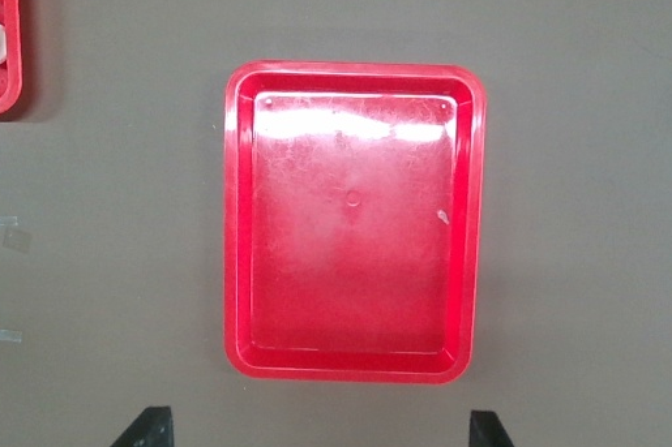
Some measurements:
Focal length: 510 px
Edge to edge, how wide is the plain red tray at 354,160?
26.2cm wide.
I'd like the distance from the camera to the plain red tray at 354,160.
Close to 54.7cm.
